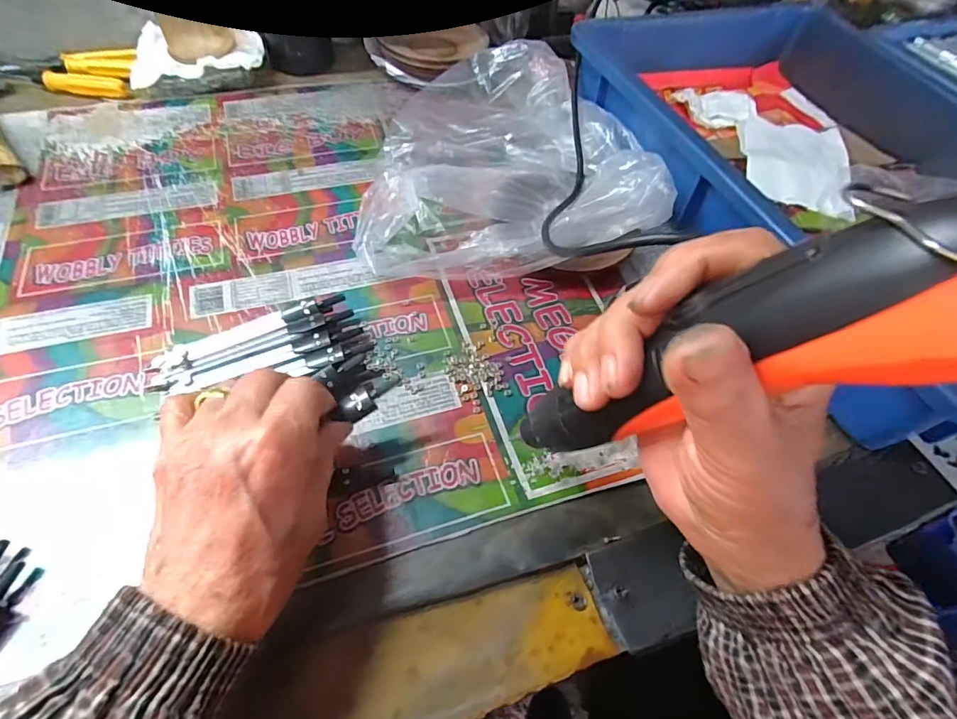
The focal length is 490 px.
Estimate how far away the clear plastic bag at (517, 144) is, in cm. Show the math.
Opposite edges: (364, 194), (676, 194)
Real size ≈ 26.5 cm
Size in the image = 676 - 364 = 312 px
Depth = focal length × real size / size in the image = 490 × 26.5 / 312 = 41.6 cm
